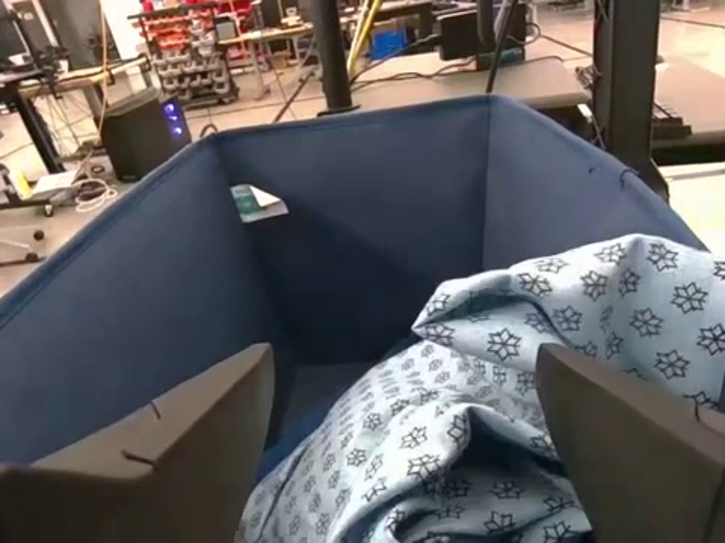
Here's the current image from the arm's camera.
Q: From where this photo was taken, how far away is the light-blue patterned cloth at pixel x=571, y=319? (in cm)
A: 14.5cm.
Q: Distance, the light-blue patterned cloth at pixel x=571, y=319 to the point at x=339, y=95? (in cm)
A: 81.9cm.
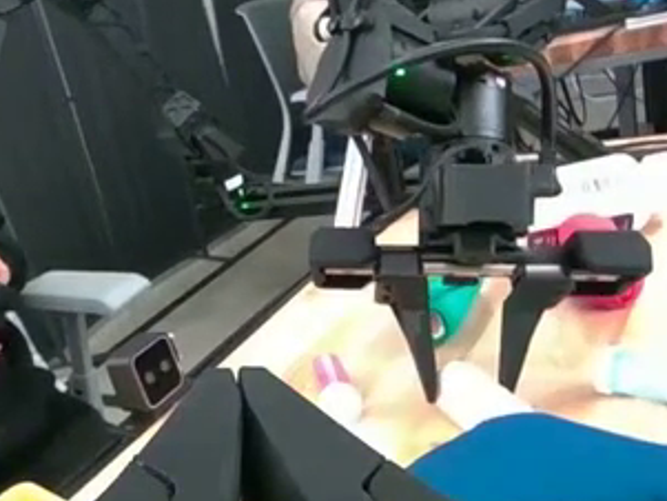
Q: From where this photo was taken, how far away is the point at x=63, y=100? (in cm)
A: 289.9cm.
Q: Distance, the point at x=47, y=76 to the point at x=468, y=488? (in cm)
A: 290.3cm.
